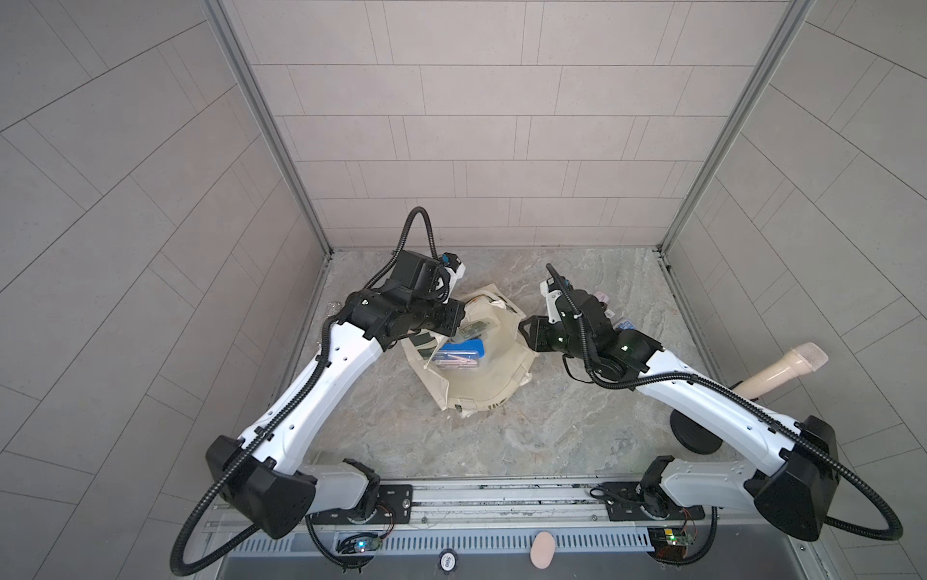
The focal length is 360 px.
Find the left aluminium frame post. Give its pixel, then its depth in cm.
(217, 12), 72.2 cm
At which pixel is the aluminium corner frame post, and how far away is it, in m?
(796, 12), 0.722 m
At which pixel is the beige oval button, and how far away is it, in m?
(544, 545), 0.680 m
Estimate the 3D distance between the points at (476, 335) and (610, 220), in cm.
59.9
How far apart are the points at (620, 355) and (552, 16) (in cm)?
70.3
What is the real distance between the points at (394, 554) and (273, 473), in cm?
45.7
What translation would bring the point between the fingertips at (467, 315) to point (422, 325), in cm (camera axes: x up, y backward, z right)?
-0.2, 13.6, -7.0
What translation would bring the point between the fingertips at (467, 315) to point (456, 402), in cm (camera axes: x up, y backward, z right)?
-18.6, -1.9, -2.4
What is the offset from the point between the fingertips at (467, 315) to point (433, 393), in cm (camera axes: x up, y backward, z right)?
-17.2, -3.5, -7.5
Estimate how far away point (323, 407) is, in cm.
43.7
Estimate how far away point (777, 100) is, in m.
0.783
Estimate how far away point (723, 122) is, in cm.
91.5
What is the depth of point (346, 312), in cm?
48.4
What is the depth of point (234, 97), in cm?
78.6
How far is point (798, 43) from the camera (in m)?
0.748
